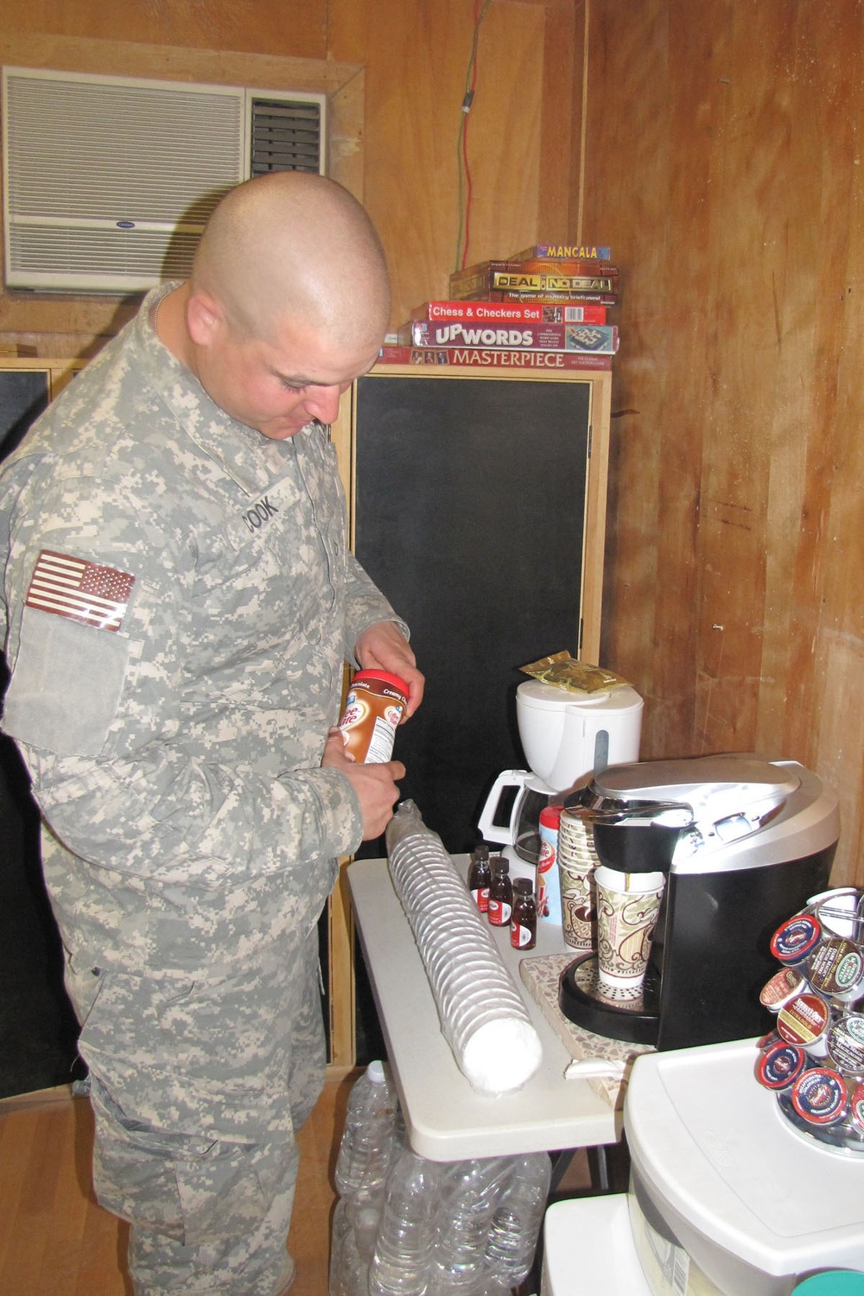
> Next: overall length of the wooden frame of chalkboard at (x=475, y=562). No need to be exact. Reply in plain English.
Somewhere around 1.1 metres.
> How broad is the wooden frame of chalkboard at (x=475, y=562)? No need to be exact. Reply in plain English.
It's about 0.4 metres across.
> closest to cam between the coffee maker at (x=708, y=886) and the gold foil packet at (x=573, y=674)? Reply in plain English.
The coffee maker is closer.
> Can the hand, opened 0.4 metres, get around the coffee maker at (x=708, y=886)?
yep
